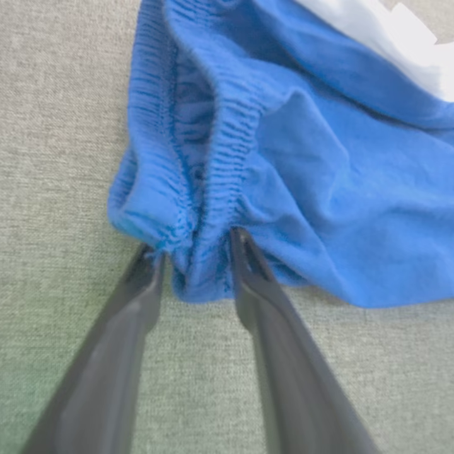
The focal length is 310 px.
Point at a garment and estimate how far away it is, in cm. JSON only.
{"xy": [407, 194], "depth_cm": 13.1}
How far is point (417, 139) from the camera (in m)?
0.15
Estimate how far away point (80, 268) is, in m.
0.11
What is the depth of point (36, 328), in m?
0.10
